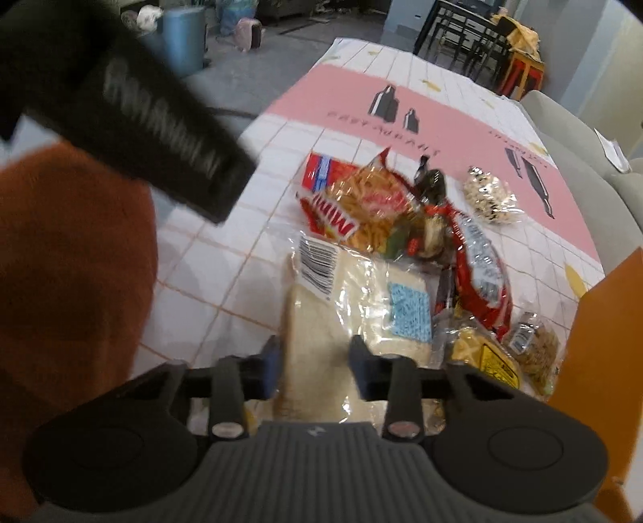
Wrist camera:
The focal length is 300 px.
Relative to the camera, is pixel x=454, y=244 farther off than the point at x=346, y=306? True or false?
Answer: True
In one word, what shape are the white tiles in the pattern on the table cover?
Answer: Square
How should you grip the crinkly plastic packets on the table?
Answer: Gently, without crushing or tearing them.
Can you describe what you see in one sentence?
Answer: My gripper is over a table with a pink and white cover, where several packaged food items are piled up, with a sofa to the right and more furniture in the background.
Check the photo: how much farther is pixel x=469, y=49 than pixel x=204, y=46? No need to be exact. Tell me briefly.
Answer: Close to 134 cm.
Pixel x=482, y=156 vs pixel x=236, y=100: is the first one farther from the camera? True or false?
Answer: False
